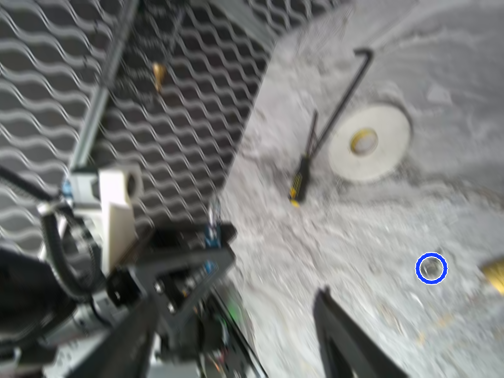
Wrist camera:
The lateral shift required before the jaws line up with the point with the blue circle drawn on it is 22.7 centimeters right.
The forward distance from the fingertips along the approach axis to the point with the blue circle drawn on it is 11.1 centimeters.
